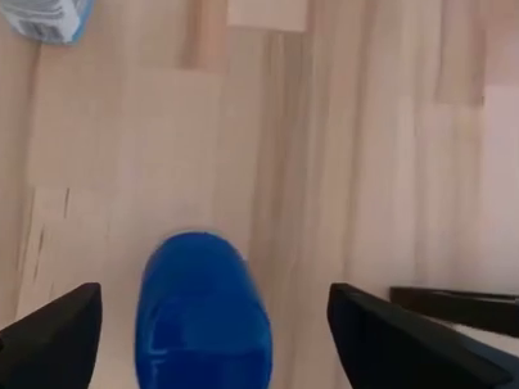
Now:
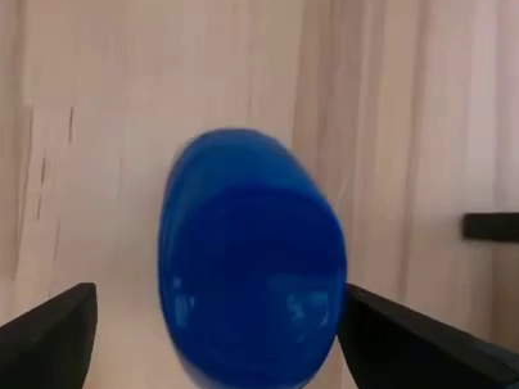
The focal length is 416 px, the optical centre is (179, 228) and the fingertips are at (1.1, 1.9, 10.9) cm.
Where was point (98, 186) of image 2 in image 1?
[87, 257]
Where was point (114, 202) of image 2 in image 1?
[101, 270]
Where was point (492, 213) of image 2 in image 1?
[412, 288]
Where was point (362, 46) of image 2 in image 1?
[309, 149]
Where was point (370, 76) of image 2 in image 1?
[315, 172]
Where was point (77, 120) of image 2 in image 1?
[72, 200]
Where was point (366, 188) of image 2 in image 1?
[312, 261]
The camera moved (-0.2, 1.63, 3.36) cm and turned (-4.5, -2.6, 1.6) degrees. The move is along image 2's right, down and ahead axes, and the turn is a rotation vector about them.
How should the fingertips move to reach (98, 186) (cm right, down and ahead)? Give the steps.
Match in image 1: (87, 257)
Lens distortion: small
Without the rotation = (87, 257) rotated by (4.5, 2.6, -1.6) degrees = (107, 226)
Disparity in y = 226 - 186 = 40 px
Pixels from centre = 226 - 228 = -2 px
Depth = (focal length * move down - pixels from centre * move ahead) / disparity = (416 * 1.63 - (-2) * 3.36) / 40 = (678.08 - (-6.72)) / 40 = 684.8 / 40 = 17.1 cm
Right of the camera = (x - centre x) * depth / focal length = (98 - 179) * 17.1 / 416 = -3.3 cm
Down from the camera = (y - centre y) * depth / focal length = (186 - 228) * 17.1 / 416 = -1.7 cm
Offset = (right, down, depth) - fingertips = (-3.3, -1.7, 17.1) - (1.1, 1.9, 10.9) = (-4.4, -3.6, 6.2) cm
Would closing now pinch that exact spot? no
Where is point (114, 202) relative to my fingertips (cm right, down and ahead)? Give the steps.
Match in image 1: (101, 270)
Lens distortion: small
Without the rotation = (101, 270) rotated by (4.5, 2.6, -1.6) degrees = (121, 239)
Disparity in y = 239 - 202 = 37 px
Pixels from centre = 239 - 228 = 11 px
Depth = (focal length * move down - pixels from centre * move ahead) / disparity = (416 * 1.63 - 11 * 3.36) / 37 = (678.08 - 36.96) / 37 = 641.12 / 37 = 17.3 cm
Right of the camera = (x - centre x) * depth / focal length = (114 - 179) * 17.3 / 416 = -2.7 cm
Down from the camera = (y - centre y) * depth / focal length = (202 - 228) * 17.3 / 416 = -1.1 cm
Offset = (right, down, depth) - fingertips = (-2.7, -1.1, 17.3) - (1.1, 1.9, 10.9) = (-3.8, -3.0, 6.4) cm
Would closing now pinch that exact spot? no
